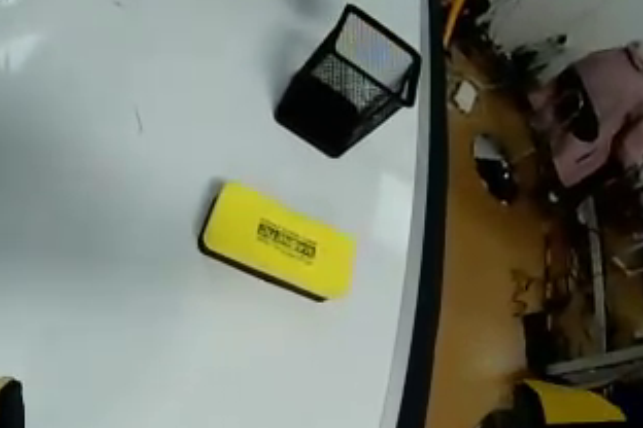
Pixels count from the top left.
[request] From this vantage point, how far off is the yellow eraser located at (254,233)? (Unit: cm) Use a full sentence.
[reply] From the viewpoint of this photo, the yellow eraser located at (254,233) is 29.4 cm away.
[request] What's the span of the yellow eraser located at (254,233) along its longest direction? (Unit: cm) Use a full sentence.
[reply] Judging from the image, the yellow eraser located at (254,233) is about 11.1 cm long.
